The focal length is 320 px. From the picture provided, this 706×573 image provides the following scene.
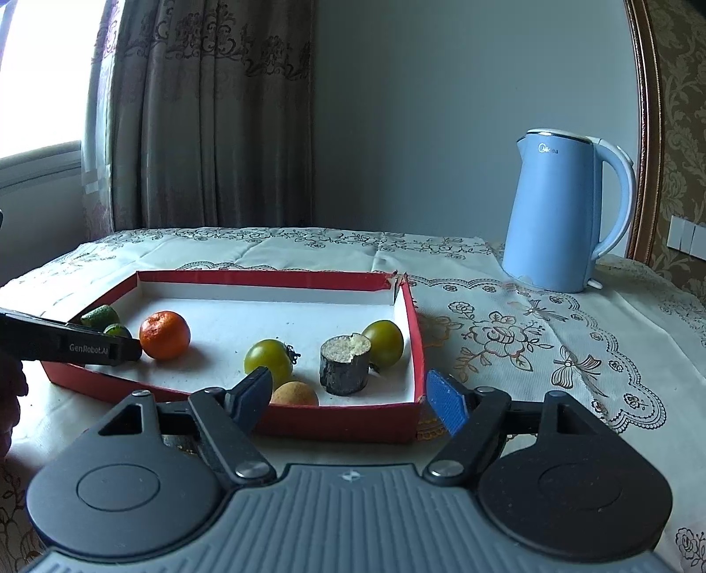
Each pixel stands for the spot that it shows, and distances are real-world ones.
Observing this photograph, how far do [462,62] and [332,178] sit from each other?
0.714m

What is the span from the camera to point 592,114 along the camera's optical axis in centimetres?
72.6

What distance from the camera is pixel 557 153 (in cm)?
36.2

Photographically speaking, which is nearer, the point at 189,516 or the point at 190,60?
the point at 189,516

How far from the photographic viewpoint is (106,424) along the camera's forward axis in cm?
6.4

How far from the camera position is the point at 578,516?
3.6cm

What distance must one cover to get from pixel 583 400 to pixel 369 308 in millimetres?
226

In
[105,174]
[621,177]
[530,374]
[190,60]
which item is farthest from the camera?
[190,60]

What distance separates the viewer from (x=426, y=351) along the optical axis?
0.929 ft

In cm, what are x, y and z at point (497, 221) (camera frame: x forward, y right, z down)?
(106.9, 52.0, -25.4)

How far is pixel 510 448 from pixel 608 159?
1.372ft

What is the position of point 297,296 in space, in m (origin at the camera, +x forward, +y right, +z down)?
(0.351, -0.056, 0.003)

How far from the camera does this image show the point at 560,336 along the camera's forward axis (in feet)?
0.967

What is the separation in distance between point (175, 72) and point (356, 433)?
1.069m

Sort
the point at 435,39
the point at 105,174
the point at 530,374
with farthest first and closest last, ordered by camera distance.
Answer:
the point at 435,39
the point at 105,174
the point at 530,374

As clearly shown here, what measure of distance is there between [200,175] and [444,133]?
0.845 m

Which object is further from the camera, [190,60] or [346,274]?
[190,60]

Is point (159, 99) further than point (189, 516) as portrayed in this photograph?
Yes

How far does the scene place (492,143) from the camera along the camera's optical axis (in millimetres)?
985

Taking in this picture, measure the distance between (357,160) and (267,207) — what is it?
40.8cm

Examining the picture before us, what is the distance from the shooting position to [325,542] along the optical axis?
39mm

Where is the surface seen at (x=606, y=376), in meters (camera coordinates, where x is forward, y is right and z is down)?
(0.232, 0.240, 0.077)

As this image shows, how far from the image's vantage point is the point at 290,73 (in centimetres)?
115.5
